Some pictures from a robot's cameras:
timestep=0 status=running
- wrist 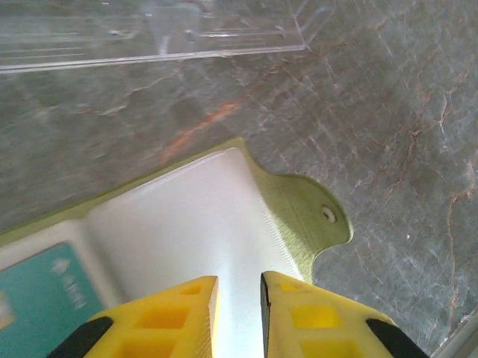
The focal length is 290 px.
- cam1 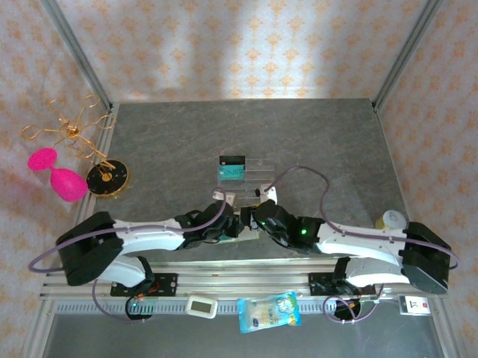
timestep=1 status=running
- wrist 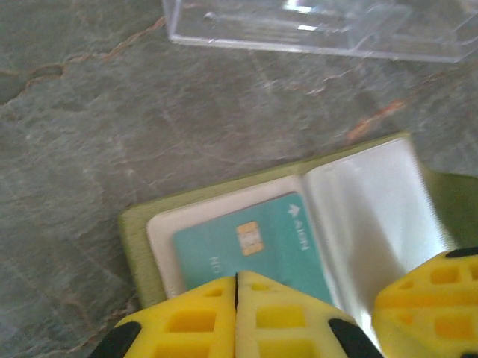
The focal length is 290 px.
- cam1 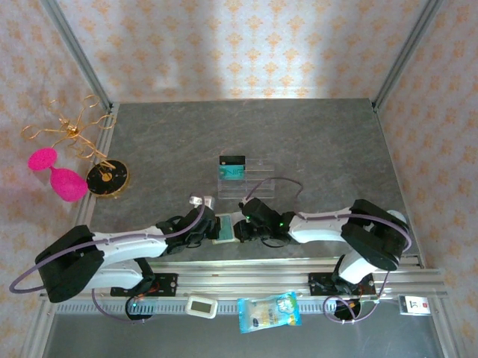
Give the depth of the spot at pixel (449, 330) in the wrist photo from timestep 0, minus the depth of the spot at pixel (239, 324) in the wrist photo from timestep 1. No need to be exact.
14 cm

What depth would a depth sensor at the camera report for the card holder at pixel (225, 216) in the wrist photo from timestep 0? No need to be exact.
13 cm

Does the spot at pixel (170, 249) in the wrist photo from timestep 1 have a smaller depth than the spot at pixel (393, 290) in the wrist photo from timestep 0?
yes

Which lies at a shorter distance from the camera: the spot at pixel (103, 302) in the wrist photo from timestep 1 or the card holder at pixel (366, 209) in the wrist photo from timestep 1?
the spot at pixel (103, 302) in the wrist photo from timestep 1

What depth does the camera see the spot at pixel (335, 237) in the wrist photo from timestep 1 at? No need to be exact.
13 cm

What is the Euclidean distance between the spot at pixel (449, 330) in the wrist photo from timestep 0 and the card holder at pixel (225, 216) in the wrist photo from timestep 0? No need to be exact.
19 cm

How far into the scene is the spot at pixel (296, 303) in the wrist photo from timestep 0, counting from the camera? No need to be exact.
7 cm

